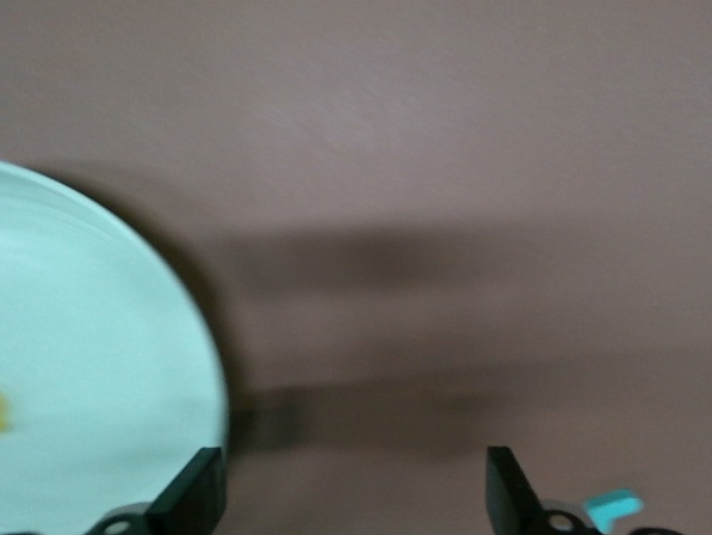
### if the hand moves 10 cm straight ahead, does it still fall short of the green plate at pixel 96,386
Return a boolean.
false

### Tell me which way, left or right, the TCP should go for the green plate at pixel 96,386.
Left, no doubt.

